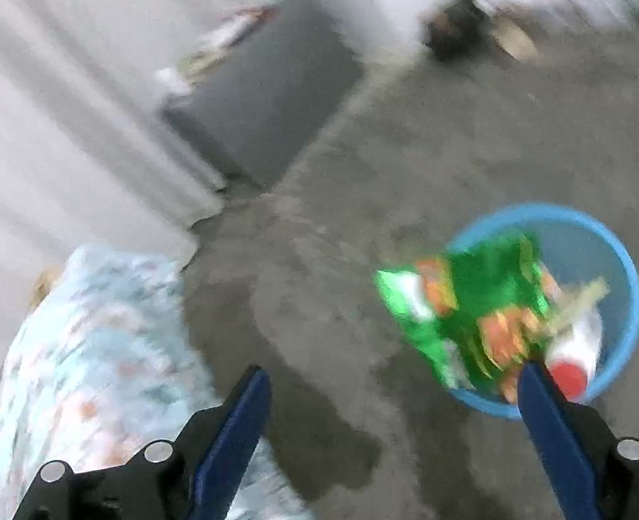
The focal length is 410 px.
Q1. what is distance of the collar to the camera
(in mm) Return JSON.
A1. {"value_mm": null}

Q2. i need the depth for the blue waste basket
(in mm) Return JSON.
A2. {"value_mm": 347}

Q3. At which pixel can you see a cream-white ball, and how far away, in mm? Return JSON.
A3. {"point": null, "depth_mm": null}

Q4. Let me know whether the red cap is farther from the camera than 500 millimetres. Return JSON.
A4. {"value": false}

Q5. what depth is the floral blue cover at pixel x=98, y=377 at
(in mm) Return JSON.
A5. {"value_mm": 326}

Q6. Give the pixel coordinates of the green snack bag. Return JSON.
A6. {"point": [462, 306]}

